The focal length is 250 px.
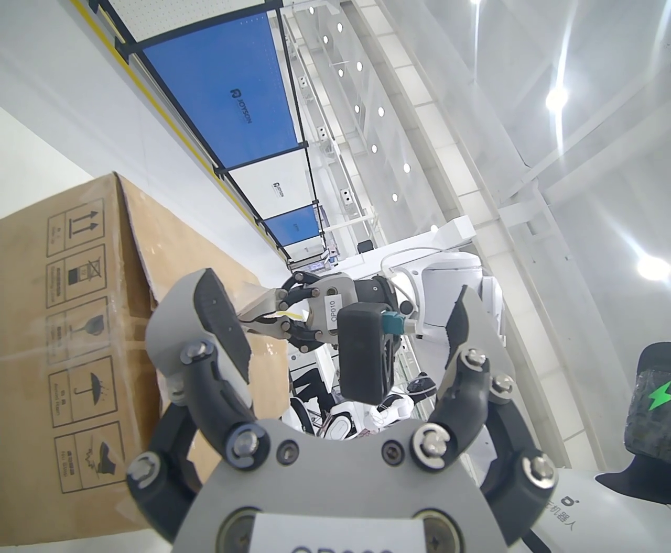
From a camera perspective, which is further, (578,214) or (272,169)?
(578,214)

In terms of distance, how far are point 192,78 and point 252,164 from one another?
3.516 feet

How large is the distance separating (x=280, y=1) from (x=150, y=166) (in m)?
1.395

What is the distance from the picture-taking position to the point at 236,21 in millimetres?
1585

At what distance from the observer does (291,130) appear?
8.596ft

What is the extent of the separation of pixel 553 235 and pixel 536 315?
1561 millimetres

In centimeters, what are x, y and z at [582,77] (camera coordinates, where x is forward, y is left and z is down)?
(294.6, -321.2, -266.3)

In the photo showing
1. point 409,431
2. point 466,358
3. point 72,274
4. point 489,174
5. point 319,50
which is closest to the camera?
point 409,431

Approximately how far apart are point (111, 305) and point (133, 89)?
2.268 meters

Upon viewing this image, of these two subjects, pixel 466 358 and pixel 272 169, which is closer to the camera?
pixel 466 358

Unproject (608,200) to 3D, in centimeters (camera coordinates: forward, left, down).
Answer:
(331.5, -383.1, -109.5)

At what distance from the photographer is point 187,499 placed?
0.061 m

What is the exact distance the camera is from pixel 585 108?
310.9 cm

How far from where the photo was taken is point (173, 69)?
1719mm

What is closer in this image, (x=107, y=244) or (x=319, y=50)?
(x=107, y=244)

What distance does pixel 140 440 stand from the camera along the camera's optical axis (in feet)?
0.434

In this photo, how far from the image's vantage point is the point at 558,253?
428.8 centimetres

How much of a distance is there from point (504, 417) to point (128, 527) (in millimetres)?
194

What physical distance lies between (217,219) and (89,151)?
4.568 feet

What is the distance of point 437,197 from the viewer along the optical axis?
226.98 inches

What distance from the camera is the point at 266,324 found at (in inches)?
9.59

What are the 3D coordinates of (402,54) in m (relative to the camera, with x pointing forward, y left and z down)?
(5.584, -1.394, -5.167)

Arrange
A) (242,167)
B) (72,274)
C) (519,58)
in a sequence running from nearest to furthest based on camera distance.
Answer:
(72,274), (242,167), (519,58)
